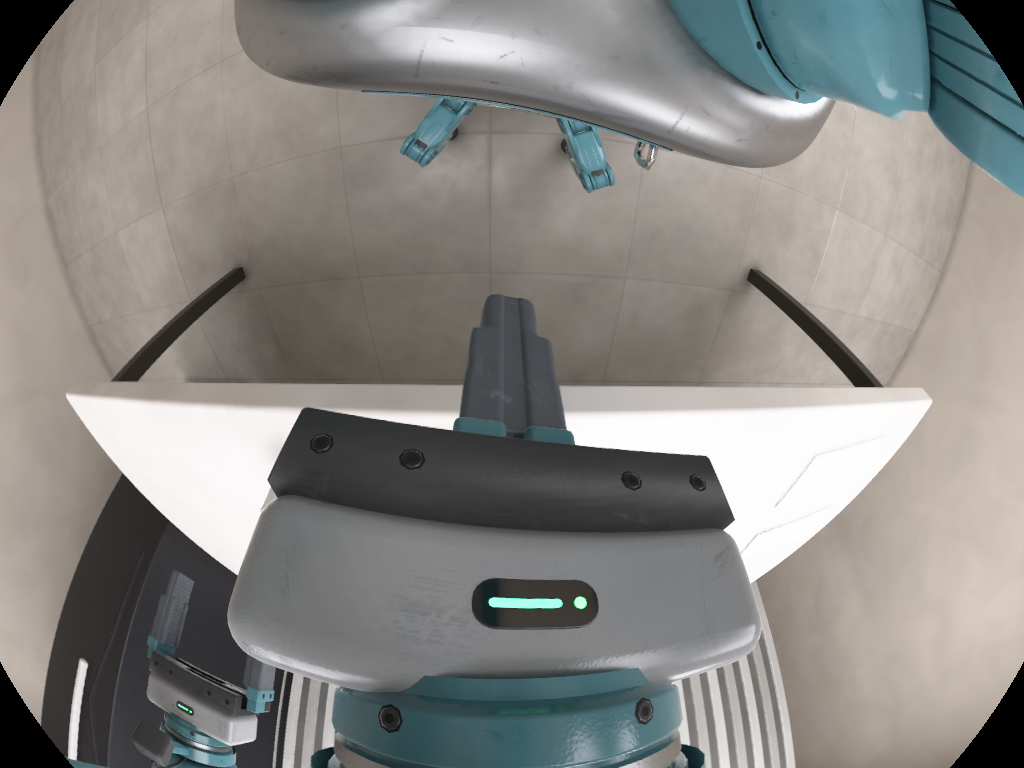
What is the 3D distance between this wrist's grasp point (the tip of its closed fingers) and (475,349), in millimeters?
47

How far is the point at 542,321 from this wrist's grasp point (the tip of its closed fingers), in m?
0.95

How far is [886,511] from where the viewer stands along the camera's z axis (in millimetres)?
1170

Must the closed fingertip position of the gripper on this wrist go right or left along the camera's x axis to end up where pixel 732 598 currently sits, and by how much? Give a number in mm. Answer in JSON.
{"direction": "right", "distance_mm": 44}

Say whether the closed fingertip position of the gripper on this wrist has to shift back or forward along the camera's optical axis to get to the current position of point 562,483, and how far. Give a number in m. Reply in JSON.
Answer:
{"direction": "back", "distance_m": 0.088}

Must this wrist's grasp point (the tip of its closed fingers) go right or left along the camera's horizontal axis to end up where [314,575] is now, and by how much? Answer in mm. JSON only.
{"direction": "left", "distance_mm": 25}

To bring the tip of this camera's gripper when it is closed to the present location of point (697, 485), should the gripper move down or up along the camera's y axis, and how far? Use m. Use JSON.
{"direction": "down", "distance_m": 0.048}

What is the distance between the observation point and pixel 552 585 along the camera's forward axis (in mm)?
46

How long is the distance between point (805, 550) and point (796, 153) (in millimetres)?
3064

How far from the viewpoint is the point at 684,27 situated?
0.381 ft

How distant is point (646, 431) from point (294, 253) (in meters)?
1.08

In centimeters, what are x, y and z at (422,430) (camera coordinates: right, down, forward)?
(-1.7, 0.9, 6.6)

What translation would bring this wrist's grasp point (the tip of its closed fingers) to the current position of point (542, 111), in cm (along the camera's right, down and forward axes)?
(2.5, -17.2, 5.0)

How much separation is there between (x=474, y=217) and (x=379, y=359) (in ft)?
1.94

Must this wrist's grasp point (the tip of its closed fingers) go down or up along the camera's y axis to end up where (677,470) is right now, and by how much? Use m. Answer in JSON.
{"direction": "down", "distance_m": 0.045}

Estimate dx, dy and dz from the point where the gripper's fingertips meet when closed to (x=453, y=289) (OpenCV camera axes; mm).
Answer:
(-170, -254, 853)

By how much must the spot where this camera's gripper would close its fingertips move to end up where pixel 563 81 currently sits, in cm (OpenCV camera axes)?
(3.5, -15.9, 0.6)

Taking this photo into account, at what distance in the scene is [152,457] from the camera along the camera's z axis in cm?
40.7

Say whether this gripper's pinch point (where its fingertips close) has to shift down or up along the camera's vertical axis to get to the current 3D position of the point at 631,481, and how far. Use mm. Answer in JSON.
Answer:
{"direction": "down", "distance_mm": 46}

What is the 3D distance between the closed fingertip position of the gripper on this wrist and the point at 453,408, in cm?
19.5
